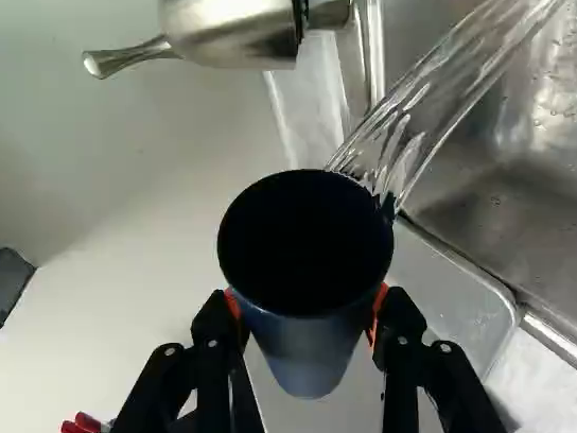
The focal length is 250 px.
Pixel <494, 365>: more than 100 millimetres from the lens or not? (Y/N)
Y
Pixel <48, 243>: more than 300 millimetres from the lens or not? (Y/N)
Y
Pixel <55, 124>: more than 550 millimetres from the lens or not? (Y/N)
N
